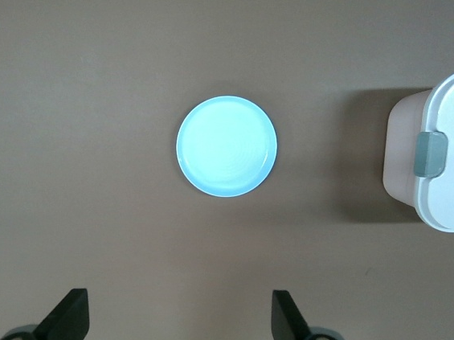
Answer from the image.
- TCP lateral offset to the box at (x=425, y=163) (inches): right by 13.2
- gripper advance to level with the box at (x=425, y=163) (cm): 28.7
